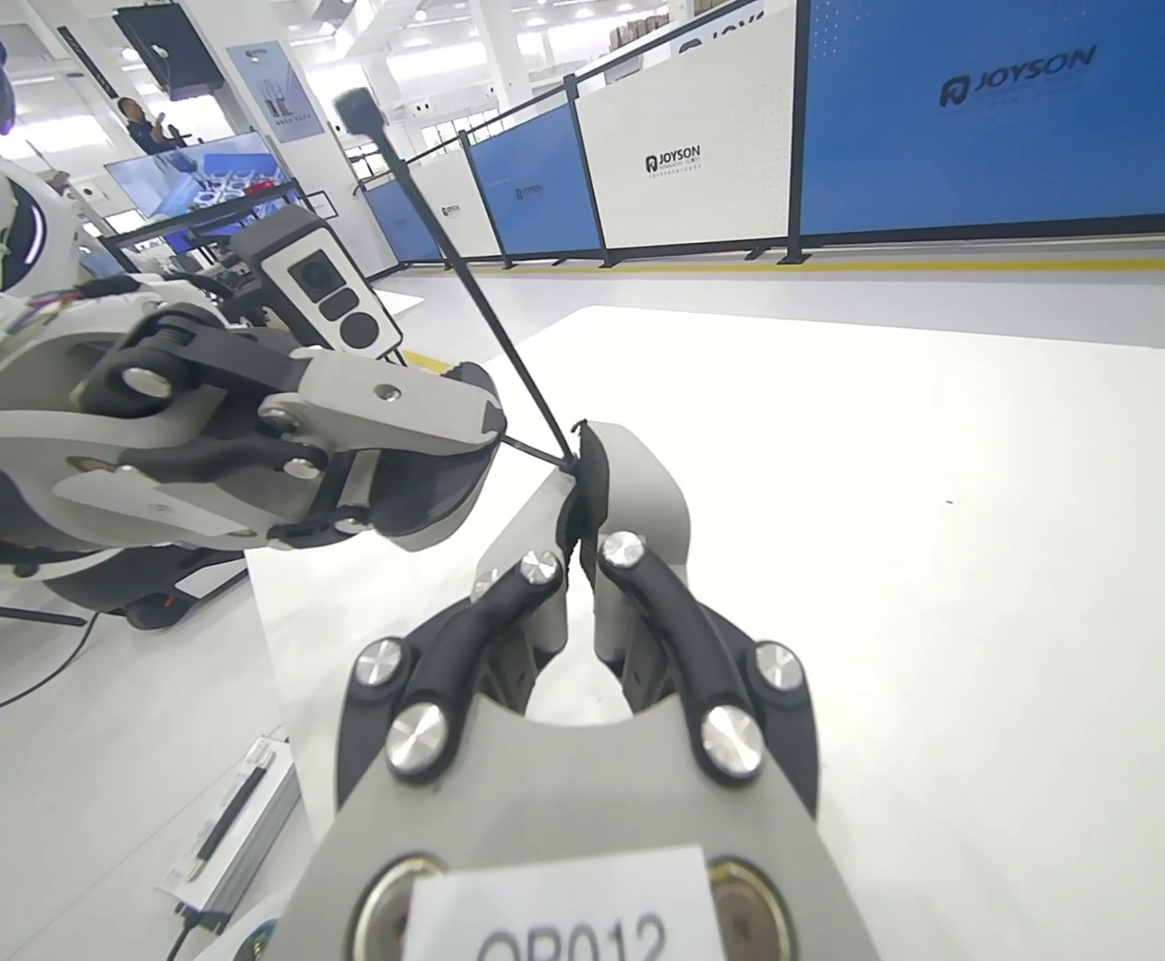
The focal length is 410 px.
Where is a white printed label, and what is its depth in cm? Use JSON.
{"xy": [644, 905], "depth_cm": 4.5}
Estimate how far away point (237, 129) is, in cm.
375.6
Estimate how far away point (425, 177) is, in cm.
378.5
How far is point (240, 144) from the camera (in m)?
3.456
